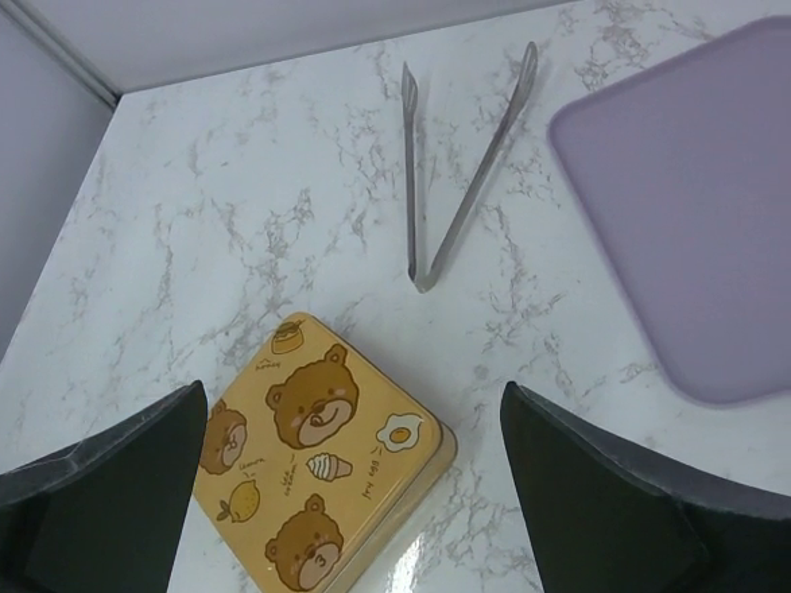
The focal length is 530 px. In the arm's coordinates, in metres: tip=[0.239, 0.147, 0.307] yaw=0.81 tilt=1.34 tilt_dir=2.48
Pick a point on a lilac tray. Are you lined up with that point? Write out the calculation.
Lilac tray: pixel (675, 155)
Spot straight below the gripper: (517, 509)
Gap right in the image ≈ 0.172 m
Gap up in the image ≈ 0.273 m
Image right, in the arm's axes = (cos(yaw), sin(yaw)) = (cos(0.81), sin(0.81)) = (0.689, 0.724)
Image up, in the arm's axes = (-sin(yaw), cos(yaw)) = (-0.724, 0.689)
Move = gap right × image right + gap up × image up = 0.172 × (0.689, 0.724) + 0.273 × (-0.724, 0.689) = (-0.079, 0.313) m
New position = tip + move = (0.239, 0.147) + (-0.079, 0.313) = (0.160, 0.460) m
Length of the move = √((-0.079)² + 0.313²) = 0.323 m
Lined up (within 0.02 m)? 0.323 ≥ 0.02, so no
